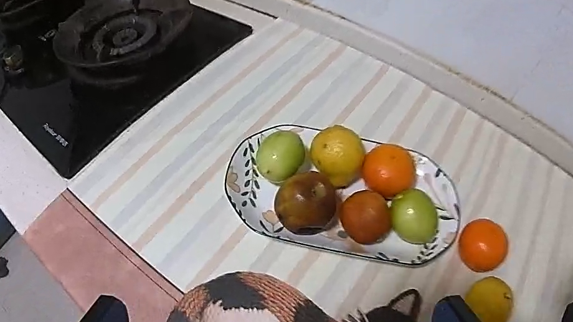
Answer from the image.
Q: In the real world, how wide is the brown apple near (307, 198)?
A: 0.064m wide.
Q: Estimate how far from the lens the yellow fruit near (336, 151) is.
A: I'd estimate 0.416m.
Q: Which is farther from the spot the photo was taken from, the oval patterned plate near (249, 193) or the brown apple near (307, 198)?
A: The oval patterned plate, by depth.
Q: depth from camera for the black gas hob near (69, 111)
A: Depth: 0.516m.
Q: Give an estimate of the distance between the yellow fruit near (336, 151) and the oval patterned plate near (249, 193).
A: 0.110m
